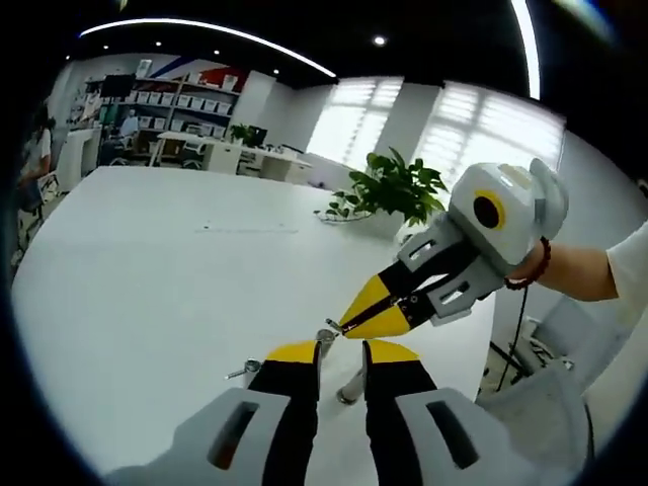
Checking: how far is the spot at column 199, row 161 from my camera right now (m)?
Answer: Looks like 3.336 meters.
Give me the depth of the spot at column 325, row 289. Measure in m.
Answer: It's roughly 0.391 meters from the lens.
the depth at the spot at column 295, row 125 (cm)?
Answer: Around 438.8 centimeters.
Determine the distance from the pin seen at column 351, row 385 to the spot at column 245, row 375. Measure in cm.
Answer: Around 10.9 centimeters, point to point.
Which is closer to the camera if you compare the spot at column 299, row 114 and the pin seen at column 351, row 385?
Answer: Closer: the pin seen at column 351, row 385
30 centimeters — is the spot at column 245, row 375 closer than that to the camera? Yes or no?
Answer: yes
